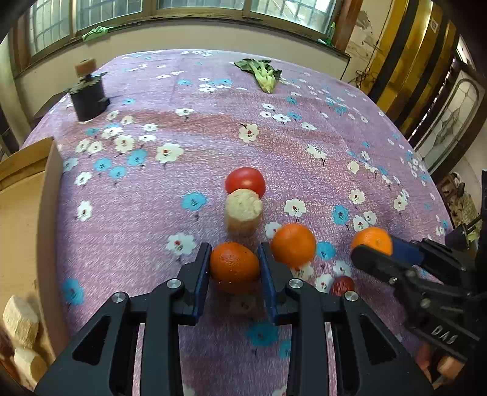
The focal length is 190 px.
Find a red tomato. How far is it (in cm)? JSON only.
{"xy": [245, 181], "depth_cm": 14.4}
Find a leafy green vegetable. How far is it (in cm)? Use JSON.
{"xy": [261, 72], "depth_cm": 31.1}
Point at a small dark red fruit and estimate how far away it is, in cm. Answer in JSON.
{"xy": [343, 285], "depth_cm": 11.5}
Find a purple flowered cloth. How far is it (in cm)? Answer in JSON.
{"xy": [274, 146], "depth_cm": 20.3}
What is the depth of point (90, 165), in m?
0.158
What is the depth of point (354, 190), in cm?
18.8
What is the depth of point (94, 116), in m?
0.203
